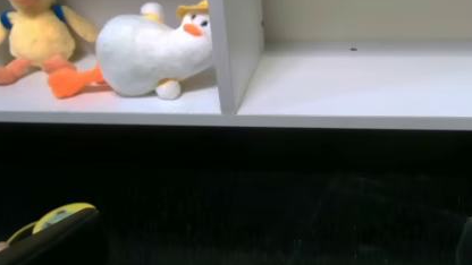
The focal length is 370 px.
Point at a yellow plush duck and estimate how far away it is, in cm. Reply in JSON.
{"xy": [36, 23], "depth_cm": 39.6}
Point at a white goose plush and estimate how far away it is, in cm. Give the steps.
Pixel: (152, 54)
Edge pixels: (127, 15), (132, 95)
Span in pixels = sqrt((132 - 127)^2 + (95 - 15)^2) = 80 px
Actual span: about 7.4 cm
Depth = focal length * actual span / span in pixels = 370 * 7.4 / 80 = 34.2 cm
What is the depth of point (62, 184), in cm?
40.2
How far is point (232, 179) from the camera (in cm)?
39.0
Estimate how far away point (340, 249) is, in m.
0.30
